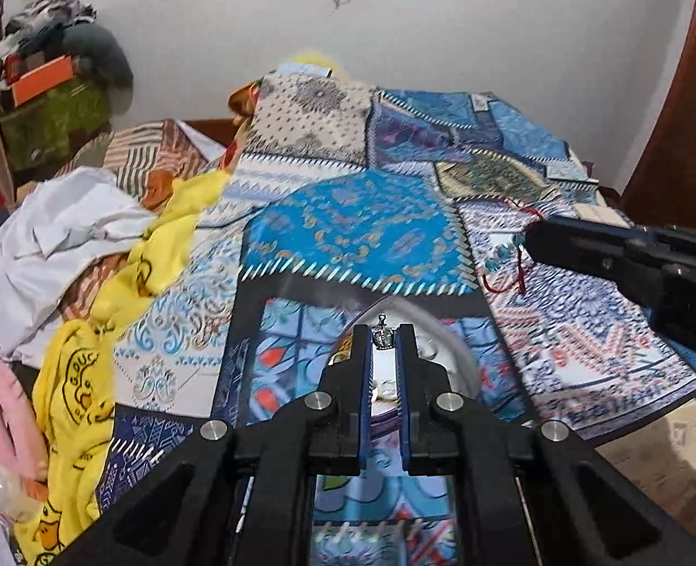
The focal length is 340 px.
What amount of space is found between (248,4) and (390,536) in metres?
1.595

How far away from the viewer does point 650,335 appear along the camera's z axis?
0.715ft

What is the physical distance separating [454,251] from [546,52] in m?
1.603

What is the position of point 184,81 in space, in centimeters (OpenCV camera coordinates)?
(-78.1, -88.3, 122.0)

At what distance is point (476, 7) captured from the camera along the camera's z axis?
102.8 cm

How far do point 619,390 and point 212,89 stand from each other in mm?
1666

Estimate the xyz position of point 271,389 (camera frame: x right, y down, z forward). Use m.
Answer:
(-0.054, 0.074, 0.224)

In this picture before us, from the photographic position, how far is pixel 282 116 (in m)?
0.562

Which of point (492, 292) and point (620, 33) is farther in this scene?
point (620, 33)

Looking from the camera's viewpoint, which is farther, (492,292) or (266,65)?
(266,65)

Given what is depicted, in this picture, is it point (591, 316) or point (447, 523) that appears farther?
point (591, 316)

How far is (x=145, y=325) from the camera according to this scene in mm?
259

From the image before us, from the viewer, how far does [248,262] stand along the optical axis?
0.973 feet

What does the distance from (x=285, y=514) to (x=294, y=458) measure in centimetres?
1.5

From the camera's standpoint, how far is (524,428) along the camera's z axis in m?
0.070

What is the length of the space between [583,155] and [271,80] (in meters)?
1.953

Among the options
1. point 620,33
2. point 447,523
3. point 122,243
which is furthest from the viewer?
point 620,33

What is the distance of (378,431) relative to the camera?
0.202 m

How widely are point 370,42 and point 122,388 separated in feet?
4.864

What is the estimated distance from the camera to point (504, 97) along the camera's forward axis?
4.484 ft

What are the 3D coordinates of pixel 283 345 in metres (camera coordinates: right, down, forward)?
(-0.048, 0.046, 0.245)

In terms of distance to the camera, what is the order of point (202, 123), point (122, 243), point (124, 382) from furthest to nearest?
point (202, 123)
point (122, 243)
point (124, 382)

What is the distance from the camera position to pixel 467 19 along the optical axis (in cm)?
107.8
